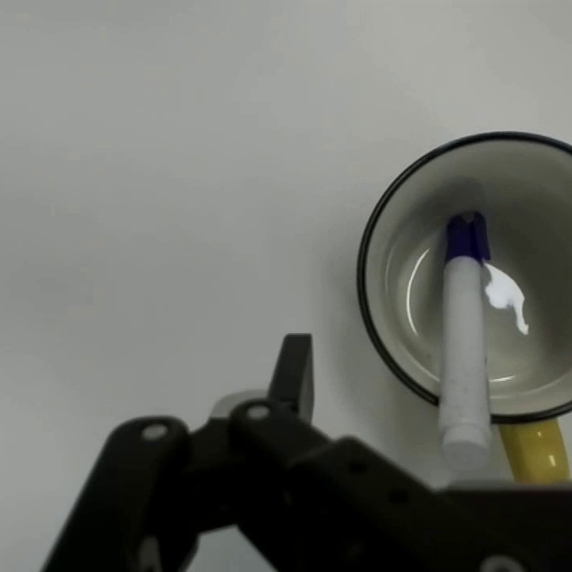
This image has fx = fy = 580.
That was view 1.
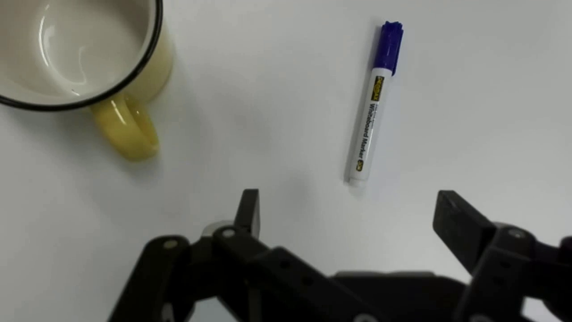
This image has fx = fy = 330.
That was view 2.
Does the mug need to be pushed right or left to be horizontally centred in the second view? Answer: right
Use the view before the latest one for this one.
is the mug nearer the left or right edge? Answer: right
